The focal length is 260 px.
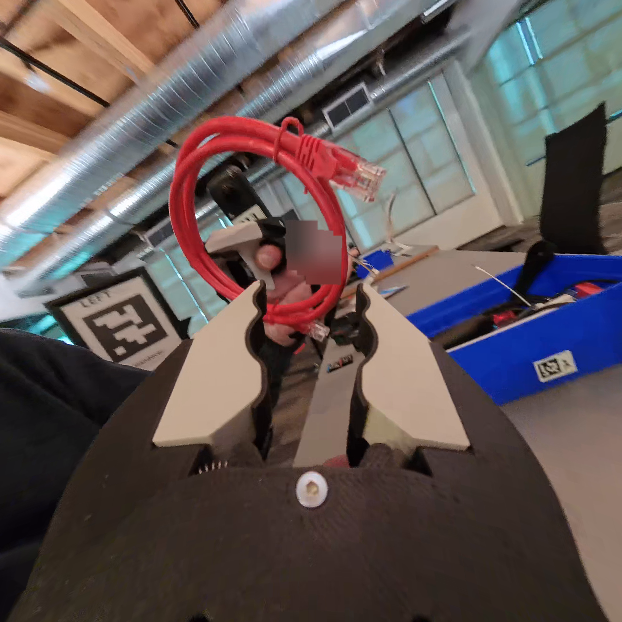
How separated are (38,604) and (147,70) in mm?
3522

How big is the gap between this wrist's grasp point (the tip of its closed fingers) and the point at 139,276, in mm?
818

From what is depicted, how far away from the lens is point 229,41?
2.102m

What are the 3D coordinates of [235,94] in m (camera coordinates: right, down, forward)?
(-0.985, -2.821, 3.399)

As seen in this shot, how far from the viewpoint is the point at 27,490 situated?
27.0 cm

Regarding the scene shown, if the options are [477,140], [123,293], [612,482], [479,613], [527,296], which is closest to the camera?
[479,613]

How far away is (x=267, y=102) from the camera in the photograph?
2.864 meters

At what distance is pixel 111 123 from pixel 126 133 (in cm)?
12.1

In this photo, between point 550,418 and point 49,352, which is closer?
point 550,418

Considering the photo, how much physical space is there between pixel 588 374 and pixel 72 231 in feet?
16.157

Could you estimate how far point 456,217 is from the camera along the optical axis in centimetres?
468.9

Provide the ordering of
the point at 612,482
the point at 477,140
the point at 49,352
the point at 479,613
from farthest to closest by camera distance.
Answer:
the point at 477,140 > the point at 49,352 > the point at 612,482 > the point at 479,613

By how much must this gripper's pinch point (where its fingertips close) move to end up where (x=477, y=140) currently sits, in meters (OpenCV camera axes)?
(2.715, -2.775, 4.108)

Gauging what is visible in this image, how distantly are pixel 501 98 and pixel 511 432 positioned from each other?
593.0cm

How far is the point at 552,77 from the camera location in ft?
12.730

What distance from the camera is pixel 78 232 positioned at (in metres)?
3.488

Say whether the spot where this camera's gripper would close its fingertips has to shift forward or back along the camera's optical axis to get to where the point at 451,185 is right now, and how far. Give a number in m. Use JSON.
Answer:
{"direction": "forward", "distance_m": 4.504}

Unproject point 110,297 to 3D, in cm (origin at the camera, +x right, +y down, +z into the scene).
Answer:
(-56.7, -3.7, 73.9)

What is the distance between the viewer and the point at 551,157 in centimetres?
105.3

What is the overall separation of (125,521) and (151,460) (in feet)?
0.039

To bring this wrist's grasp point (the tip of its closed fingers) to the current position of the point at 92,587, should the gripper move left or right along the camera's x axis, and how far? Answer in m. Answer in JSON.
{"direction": "left", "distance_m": 0.033}

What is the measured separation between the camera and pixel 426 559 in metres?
0.041

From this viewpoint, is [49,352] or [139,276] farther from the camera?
[139,276]

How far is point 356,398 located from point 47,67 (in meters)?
3.601

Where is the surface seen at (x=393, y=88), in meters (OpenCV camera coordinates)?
(1.222, -3.289, 3.854)

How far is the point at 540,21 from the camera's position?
3.769 metres

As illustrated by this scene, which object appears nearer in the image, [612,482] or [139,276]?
[612,482]
